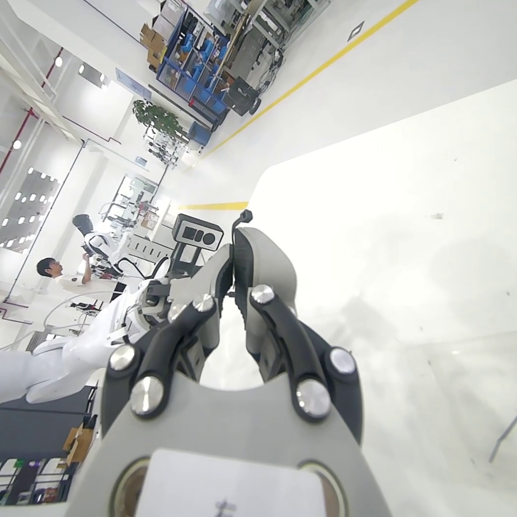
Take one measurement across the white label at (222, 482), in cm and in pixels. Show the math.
True span ≈ 3.6 cm
Opposite edges: (144, 482), (320, 482)
Span in the image = 320 - 144 = 176 px
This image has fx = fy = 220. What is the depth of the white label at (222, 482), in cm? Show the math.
Depth = focal length · true span / span in the image = 220 · 3.6 / 176 = 4.5 cm
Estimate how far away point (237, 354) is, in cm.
47.1
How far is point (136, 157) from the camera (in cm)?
610.9
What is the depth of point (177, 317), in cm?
8.4
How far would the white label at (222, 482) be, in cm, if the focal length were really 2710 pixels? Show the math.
Depth = focal length · true span / span in the image = 2710 · 3.6 / 176 = 55.4 cm
